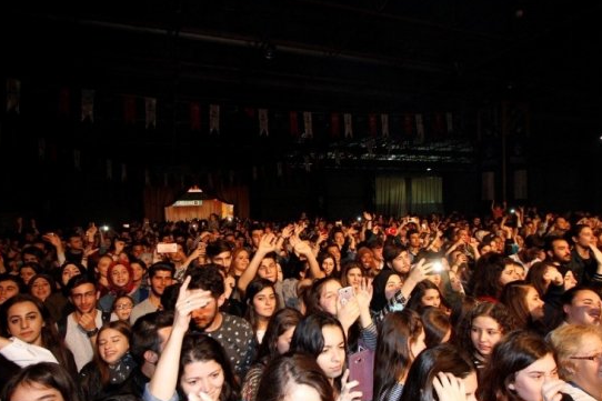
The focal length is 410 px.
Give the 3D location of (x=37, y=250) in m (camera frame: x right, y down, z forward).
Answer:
(-4.54, 0.88, 7.39)

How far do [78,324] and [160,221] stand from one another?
64.0ft

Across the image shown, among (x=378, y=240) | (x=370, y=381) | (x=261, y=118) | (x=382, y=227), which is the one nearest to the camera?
(x=370, y=381)

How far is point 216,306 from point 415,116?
9.89 metres

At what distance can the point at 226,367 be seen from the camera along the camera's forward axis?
2.22 meters

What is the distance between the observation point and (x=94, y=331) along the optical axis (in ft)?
12.2

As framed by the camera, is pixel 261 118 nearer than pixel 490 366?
No

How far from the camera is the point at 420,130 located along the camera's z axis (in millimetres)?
11791

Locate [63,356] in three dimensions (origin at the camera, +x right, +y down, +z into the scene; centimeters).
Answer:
(-180, 119, 320)

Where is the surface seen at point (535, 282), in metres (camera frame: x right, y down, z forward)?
(2.47, 0.86, 4.15)

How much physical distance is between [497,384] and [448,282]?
290 centimetres

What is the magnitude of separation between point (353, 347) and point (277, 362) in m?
1.72

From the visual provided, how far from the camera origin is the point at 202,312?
3081mm

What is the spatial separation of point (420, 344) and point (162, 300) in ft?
7.42

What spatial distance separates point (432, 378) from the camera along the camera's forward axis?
5.46 ft

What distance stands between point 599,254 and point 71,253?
8392 millimetres

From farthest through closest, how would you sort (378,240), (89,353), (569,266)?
1. (378,240)
2. (569,266)
3. (89,353)

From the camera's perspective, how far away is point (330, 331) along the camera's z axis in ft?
7.77

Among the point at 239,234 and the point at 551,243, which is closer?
the point at 551,243

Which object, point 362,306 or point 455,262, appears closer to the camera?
point 362,306

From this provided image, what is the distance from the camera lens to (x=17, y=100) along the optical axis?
7622 millimetres

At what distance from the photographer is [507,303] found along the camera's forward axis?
3542mm

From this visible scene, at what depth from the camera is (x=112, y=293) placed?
4.94 m
